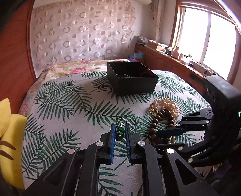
The direct distance between the black box located at (x=132, y=78) and the small green bead charm located at (x=121, y=129) works out to 0.145 m.
In this image, the black box located at (x=132, y=78) is behind the small green bead charm located at (x=121, y=129) by roughly 0.104 m.
The range from the camera to the point at (x=68, y=83) is 0.276 m.
From the lens, the point at (x=51, y=106) is about 0.192 m away.
Taking depth into account, the point at (x=63, y=40) and the point at (x=195, y=94) are 2.150 m apart.
The point at (x=104, y=108) sits deeper in the scene than the point at (x=75, y=125), by 0.046 m.
The range from the camera to the point at (x=174, y=146) is 0.117 m.
